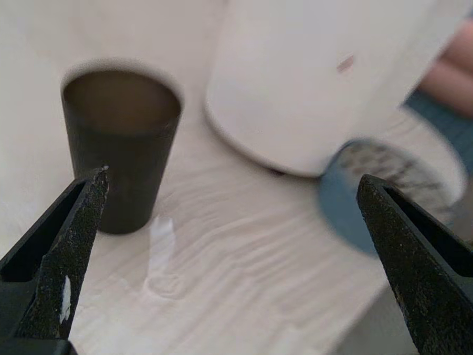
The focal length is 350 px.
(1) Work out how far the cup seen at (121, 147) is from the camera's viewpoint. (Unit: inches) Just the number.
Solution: 8.4
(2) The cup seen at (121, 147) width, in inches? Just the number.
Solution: 2.8
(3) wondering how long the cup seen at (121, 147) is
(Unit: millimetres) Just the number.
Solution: 125
